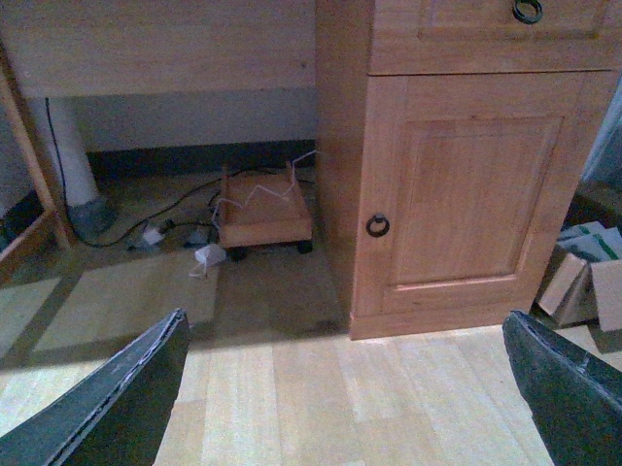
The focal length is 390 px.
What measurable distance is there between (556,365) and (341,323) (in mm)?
806

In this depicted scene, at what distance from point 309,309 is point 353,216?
298mm

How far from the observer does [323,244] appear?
1078mm

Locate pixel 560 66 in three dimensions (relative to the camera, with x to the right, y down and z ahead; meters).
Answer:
(0.378, -0.260, 0.582)

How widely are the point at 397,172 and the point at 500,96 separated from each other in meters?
0.192

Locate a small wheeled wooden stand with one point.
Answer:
(261, 208)

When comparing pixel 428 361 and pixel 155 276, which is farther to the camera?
pixel 155 276

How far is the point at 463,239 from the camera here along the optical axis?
74.3 cm

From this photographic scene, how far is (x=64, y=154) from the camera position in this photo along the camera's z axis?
1.091 m

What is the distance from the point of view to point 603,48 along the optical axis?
0.578 meters

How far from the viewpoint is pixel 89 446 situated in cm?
6.3

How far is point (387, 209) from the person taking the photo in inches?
26.90

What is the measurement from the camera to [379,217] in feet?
2.239

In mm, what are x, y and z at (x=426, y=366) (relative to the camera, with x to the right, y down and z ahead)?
(228, 256, 765)

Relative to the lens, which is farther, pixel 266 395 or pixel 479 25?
pixel 266 395

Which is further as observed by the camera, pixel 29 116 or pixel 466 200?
pixel 29 116

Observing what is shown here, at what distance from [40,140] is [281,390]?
36.00 inches

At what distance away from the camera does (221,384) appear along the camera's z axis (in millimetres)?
733
